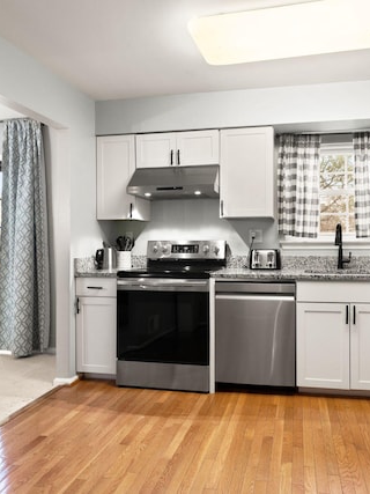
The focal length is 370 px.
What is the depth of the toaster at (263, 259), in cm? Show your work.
Opposite edges: (249, 259), (280, 259)
Physical size ~ 28.9 cm
Size in the image = 280 - 249 = 31 px
Distance = focal length * physical size / size in the image = 370 * 28.9 / 31 = 344.9 cm
